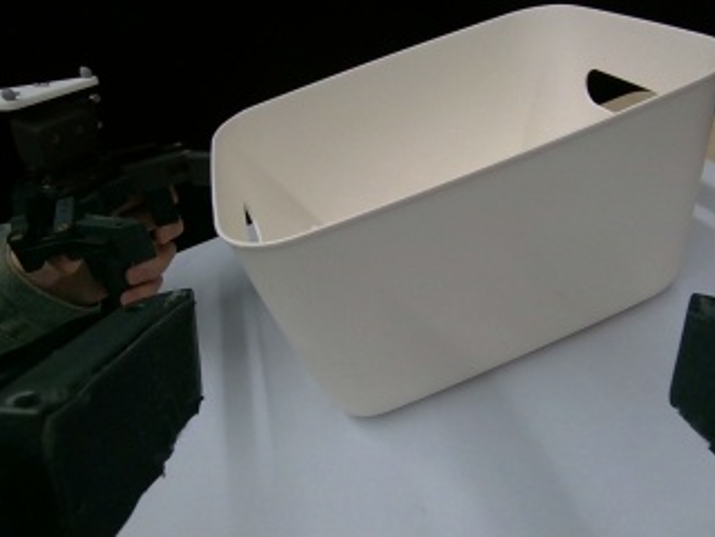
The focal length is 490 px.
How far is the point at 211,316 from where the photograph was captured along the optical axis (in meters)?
0.419

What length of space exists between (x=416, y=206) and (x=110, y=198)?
0.239m

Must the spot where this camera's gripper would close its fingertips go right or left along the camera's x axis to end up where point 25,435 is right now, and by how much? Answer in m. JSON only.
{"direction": "left", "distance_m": 0.053}

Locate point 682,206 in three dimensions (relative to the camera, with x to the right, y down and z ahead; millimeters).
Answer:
(173, -33, 247)

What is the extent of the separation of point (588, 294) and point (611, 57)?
6.26 inches

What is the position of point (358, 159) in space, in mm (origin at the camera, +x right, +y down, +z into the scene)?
(1, -83, 375)

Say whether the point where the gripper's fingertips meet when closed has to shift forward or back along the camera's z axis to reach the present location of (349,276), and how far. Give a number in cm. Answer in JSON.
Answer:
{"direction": "forward", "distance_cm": 10.4}

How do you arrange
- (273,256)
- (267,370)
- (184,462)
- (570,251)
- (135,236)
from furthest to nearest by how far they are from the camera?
(267,370) > (184,462) > (135,236) > (570,251) > (273,256)

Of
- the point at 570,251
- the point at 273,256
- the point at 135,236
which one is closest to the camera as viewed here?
the point at 273,256

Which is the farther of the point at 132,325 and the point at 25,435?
the point at 132,325

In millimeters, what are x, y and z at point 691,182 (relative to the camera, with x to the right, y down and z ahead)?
(172, -44, 239)

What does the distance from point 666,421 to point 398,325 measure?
149 millimetres

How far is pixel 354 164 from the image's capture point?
376 mm

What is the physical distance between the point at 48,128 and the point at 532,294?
30.2 centimetres

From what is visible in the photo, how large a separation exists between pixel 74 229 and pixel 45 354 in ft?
0.486

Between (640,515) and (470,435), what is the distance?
89 millimetres

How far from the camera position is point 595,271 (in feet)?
0.844

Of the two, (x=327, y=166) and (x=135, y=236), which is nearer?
(x=135, y=236)

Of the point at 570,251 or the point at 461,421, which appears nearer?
the point at 570,251

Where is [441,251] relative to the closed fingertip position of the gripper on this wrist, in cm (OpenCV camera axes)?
(2.3, -1.4, 10.8)

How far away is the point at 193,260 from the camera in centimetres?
49.5

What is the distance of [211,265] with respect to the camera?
478 millimetres

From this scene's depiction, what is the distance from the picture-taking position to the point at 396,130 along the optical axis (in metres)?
0.370

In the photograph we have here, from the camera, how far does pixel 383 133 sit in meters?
0.368

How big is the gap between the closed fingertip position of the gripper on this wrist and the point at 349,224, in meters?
0.090

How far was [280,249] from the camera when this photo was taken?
0.656 ft

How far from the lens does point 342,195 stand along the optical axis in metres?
0.387
